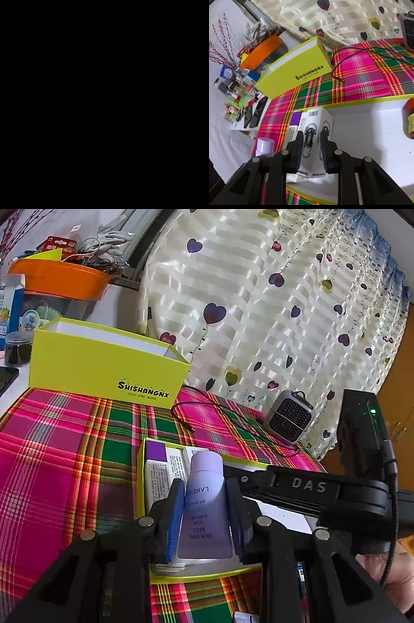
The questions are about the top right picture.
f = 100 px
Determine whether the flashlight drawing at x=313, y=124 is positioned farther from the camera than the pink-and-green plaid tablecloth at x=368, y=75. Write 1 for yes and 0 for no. 0
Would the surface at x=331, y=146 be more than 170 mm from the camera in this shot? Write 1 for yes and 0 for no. 0
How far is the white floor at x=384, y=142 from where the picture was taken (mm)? 105 mm
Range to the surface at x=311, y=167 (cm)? 10.2 cm
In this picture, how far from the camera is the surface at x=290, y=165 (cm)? 6.7 cm
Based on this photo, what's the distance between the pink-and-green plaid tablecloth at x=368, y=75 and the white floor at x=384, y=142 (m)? 0.155 m
